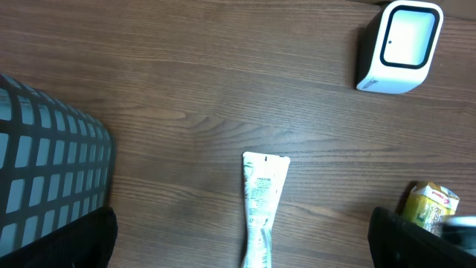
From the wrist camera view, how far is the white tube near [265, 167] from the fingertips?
That's about 30.1 cm.

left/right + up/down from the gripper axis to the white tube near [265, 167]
It's 4.2 cm to the right and 14.7 cm down.

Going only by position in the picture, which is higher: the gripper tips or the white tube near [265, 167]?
In the picture, the white tube near [265, 167] appears higher than the gripper tips.

